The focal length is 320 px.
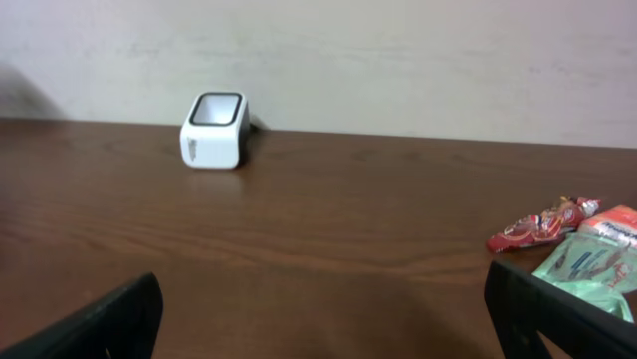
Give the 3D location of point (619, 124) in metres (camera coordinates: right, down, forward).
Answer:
(0.526, -0.093, 0.554)

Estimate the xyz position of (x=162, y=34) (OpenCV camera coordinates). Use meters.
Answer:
(-0.272, -0.256, 0.572)

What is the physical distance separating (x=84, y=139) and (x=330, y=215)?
50.9 centimetres

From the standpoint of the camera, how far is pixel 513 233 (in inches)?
12.98

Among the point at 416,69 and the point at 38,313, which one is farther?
the point at 416,69

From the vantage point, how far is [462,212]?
40.8 cm

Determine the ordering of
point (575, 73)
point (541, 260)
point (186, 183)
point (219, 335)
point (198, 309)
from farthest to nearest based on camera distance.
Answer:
point (575, 73)
point (186, 183)
point (541, 260)
point (198, 309)
point (219, 335)

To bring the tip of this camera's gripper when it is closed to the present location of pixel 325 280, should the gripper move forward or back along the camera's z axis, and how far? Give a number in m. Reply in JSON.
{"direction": "forward", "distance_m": 0.220}

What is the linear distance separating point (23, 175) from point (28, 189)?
0.057 m

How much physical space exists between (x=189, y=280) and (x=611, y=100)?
69.9 centimetres

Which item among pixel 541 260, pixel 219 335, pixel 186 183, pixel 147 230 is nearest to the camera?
pixel 219 335

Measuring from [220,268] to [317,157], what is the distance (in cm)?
26.7

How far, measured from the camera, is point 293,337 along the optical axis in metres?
0.264

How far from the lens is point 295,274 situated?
1.053 feet

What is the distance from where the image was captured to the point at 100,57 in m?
0.607

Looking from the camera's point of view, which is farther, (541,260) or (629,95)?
(629,95)

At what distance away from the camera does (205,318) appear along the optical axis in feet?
0.912

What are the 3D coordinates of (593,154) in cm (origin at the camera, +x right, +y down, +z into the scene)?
(48.3, -4.2, 55.4)

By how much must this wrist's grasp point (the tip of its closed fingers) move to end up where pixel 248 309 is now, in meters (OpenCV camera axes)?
(-0.060, 0.082, 0.192)

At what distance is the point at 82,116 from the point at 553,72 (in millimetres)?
898

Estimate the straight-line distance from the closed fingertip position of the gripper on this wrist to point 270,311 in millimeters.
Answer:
211

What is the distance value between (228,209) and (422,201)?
254 mm

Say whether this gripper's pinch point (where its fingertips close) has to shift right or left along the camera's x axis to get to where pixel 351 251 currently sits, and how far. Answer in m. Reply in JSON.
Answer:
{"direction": "right", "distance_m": 0.039}

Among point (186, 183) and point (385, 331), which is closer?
point (385, 331)

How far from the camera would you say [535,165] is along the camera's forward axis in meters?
0.518

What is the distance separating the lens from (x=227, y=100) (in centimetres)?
52.8

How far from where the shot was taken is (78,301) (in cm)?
29.2
